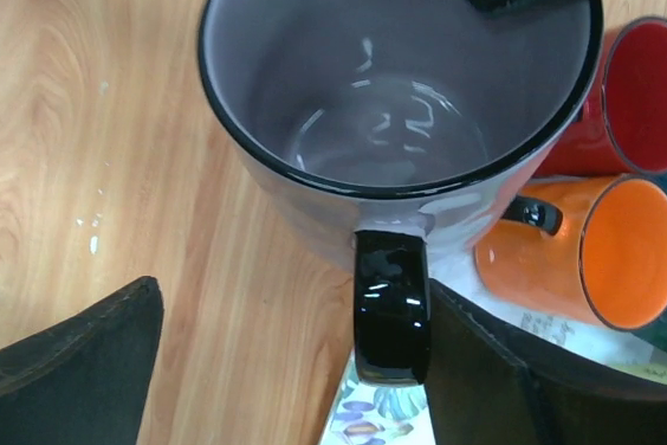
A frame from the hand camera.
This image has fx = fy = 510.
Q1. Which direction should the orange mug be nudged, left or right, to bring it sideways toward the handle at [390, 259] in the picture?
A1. Left

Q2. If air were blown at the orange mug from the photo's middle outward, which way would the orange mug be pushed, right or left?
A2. Right

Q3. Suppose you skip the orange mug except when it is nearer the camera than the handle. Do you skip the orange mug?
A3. Yes

